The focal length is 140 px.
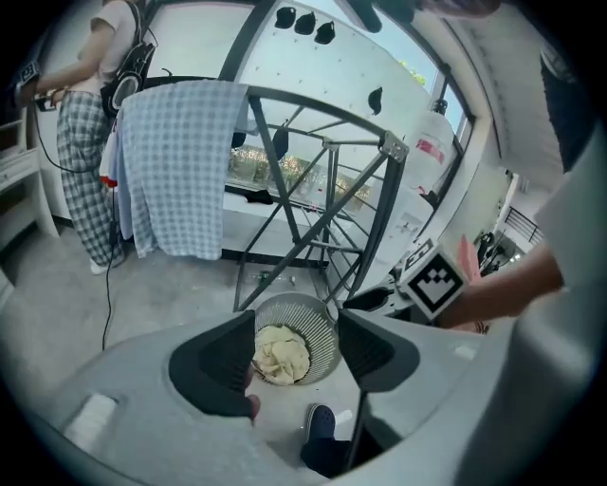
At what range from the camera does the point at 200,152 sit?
21.1cm

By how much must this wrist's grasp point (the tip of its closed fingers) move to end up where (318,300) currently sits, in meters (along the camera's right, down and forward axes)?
(0.067, 0.185, 0.447)

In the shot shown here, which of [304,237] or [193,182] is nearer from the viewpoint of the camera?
[193,182]

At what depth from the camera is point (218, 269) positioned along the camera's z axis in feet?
2.83

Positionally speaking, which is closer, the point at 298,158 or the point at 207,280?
the point at 207,280

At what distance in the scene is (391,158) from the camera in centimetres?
29.8

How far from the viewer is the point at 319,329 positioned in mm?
576

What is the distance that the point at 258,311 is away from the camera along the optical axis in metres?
0.48

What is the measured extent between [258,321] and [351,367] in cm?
56.2

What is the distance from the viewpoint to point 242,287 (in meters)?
0.81

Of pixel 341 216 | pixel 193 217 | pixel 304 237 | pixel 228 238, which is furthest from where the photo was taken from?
pixel 341 216

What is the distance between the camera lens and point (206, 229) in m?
0.30

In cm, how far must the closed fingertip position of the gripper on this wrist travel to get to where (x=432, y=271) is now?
13.2

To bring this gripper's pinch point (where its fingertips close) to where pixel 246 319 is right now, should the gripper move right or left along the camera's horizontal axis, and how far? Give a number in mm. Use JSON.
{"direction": "left", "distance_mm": 40}

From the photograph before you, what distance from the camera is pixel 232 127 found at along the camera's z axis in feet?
0.66

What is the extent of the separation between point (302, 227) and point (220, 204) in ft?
2.22

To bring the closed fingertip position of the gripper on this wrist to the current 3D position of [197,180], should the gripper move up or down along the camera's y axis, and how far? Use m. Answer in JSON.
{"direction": "up", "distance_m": 0.175}

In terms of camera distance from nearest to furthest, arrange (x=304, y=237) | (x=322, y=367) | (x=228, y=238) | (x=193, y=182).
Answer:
(x=193, y=182) < (x=304, y=237) < (x=322, y=367) < (x=228, y=238)

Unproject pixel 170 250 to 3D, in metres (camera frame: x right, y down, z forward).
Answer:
(-0.329, 0.021, 0.293)

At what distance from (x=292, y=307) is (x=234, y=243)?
56.6 cm

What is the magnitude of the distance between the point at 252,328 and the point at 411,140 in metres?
0.98

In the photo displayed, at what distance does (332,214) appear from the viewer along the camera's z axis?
368 millimetres

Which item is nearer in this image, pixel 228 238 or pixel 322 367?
pixel 322 367

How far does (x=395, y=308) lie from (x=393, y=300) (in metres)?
0.02

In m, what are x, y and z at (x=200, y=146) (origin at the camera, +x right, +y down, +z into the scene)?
(-0.183, -0.176, 0.206)

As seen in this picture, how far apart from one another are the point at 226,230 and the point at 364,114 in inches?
53.40

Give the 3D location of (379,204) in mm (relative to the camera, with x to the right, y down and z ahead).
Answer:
(235, -110, 384)
